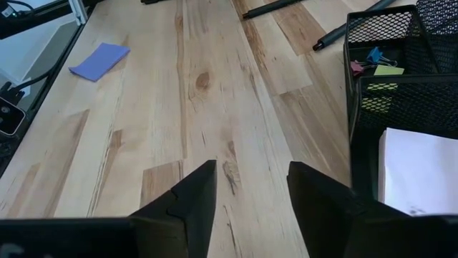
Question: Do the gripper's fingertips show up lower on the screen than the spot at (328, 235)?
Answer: Nope.

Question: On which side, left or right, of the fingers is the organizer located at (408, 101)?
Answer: Right.

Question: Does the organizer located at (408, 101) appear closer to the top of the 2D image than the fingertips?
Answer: Yep.

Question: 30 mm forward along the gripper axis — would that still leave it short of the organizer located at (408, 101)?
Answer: Yep.

